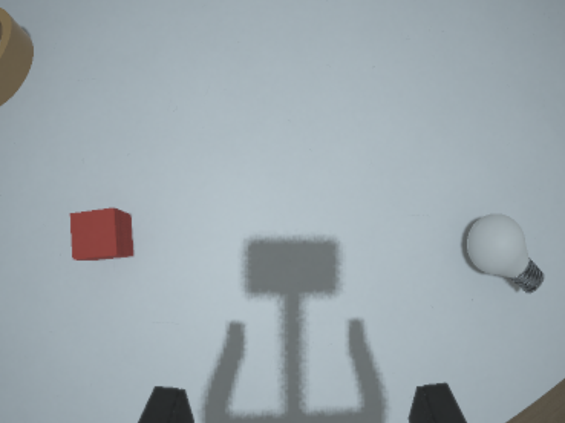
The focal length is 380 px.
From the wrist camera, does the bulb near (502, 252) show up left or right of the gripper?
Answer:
Right, as far as I can tell.
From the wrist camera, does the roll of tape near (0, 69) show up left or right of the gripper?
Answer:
Left, as far as I can tell.
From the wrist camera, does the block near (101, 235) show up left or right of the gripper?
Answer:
Left, as far as I can tell.
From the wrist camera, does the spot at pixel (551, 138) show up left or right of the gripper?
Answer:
Right, as far as I can tell.
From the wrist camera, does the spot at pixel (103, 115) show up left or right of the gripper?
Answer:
Left, as far as I can tell.
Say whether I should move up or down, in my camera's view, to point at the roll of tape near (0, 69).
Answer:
Up, in the camera frame.
